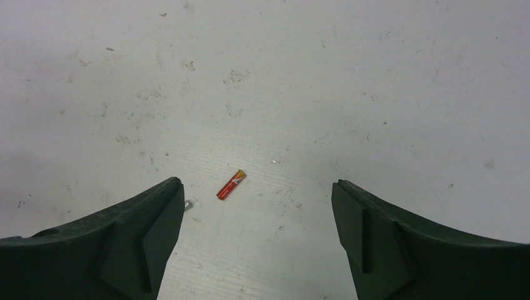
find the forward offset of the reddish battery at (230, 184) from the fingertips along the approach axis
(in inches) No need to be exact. 4 in
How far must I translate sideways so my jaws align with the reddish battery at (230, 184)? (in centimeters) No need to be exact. 4 cm left
